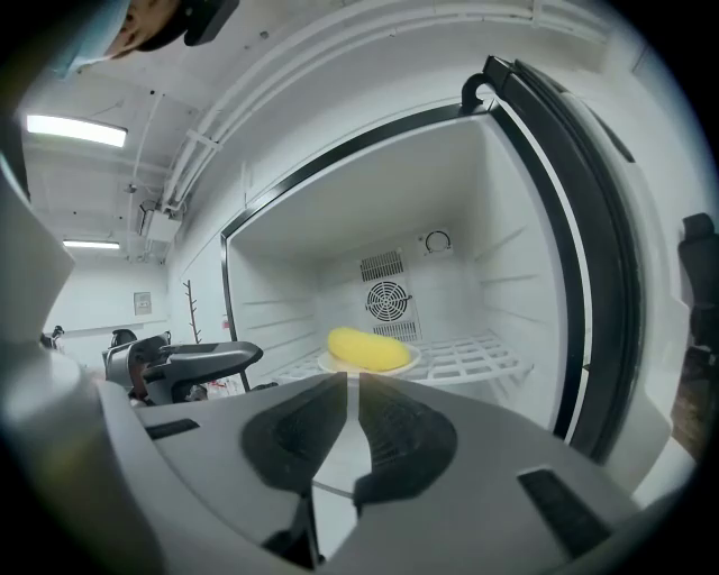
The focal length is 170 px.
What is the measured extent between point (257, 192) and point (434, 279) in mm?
1517

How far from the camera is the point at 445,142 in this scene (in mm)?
121

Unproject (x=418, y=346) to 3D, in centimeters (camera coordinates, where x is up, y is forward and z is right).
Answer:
(-10.1, 27.5, 10.8)

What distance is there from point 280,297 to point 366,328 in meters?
0.188

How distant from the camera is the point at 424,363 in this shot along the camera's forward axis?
19.7 centimetres

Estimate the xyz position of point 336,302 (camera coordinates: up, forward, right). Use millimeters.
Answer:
(-34, 385, -44)

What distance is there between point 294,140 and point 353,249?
1371 millimetres

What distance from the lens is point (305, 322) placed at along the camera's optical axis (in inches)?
14.02

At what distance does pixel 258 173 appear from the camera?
47.05 inches

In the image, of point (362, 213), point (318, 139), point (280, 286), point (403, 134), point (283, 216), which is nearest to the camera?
point (403, 134)

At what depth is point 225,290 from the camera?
232 mm

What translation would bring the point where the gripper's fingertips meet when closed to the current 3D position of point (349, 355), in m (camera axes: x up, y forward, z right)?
(-0.036, 0.108, -0.001)

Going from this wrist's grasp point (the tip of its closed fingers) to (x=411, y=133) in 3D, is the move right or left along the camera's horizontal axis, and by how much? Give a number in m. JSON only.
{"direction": "right", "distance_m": 0.057}

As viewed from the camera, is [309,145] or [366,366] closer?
[366,366]

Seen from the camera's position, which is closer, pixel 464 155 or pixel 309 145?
pixel 464 155

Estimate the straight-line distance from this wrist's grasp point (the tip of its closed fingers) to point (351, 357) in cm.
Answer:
11.1

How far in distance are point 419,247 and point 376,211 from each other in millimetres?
122

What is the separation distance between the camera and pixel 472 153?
0.415 feet

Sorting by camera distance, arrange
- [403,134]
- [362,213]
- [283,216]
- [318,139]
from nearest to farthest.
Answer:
[403,134] → [283,216] → [362,213] → [318,139]

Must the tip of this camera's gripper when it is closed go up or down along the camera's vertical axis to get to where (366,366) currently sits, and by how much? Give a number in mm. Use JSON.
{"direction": "down", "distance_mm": 39}

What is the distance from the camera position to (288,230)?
0.816ft

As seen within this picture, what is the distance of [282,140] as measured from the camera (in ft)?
3.630

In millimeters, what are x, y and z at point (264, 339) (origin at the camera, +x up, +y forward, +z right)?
(-87, 259, -153)

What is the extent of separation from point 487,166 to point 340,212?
18.5 centimetres

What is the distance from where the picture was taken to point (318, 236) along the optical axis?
0.288m

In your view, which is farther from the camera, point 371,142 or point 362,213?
point 362,213

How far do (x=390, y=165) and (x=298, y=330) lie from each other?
12.57 inches
